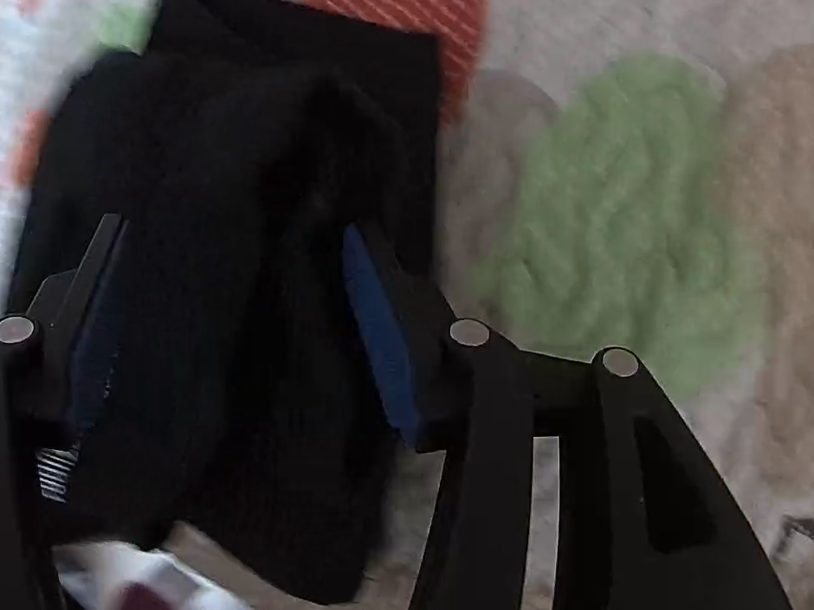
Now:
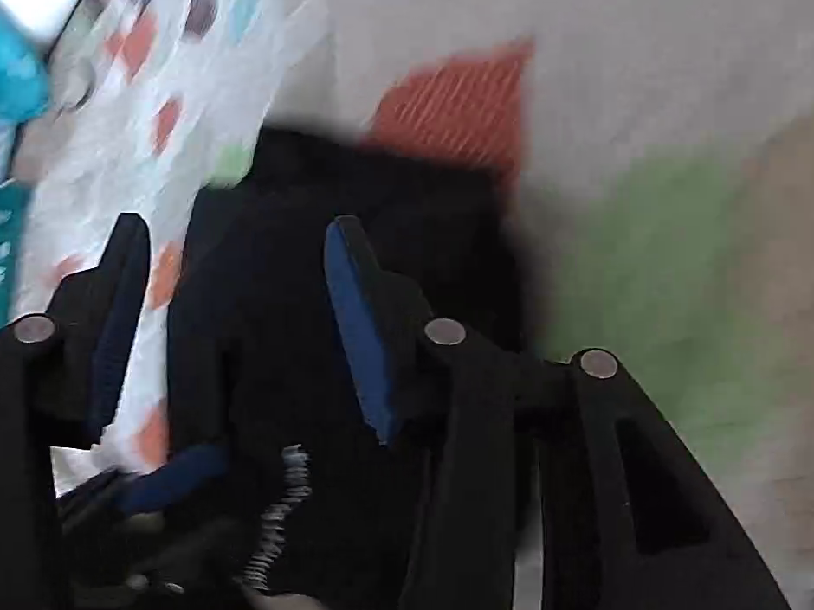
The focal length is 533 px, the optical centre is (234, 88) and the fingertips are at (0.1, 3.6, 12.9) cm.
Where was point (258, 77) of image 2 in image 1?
out of view
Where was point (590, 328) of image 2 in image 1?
[551, 221]
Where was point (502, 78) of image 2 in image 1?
out of view
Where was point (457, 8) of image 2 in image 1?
out of view
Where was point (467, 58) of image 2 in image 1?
out of view
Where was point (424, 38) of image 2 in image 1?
out of view
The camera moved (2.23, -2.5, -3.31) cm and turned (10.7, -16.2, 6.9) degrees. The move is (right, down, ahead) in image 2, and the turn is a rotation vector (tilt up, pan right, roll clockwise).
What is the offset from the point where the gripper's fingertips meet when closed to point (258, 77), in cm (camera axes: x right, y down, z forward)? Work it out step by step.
Match in image 1: out of view, so can't triangulate
Estimated depth ≈ 38.7 cm
Right of the camera = (x − centre x) × depth ÷ focal length = (258 − 234) × 38.7 ÷ 533 = 1.7 cm
Down from the camera = (y − centre y) × depth ÷ focal length = (77 − 88) × 38.7 ÷ 533 = -0.8 cm
Offset = (right, down, depth) − fingertips = (1.7, -0.8, 38.7) − (0.1, 3.6, 12.9) = (1.6, -4.4, 25.8) cm
Between the fingers? no
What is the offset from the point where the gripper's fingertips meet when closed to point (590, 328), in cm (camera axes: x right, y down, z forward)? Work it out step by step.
Match in image 1: (551, 221)
Lens distortion: too large to triangulate
Estimated depth ≈ 12.5 cm
Right of the camera ≈ 11.0 cm
Down from the camera ≈ 7.4 cm
Offset = (right, down, depth) − fingertips = (11.0, 7.4, 12.5) − (0.1, 3.6, 12.9) = (10.9, 3.8, -0.4) cm
Between the fingers? no
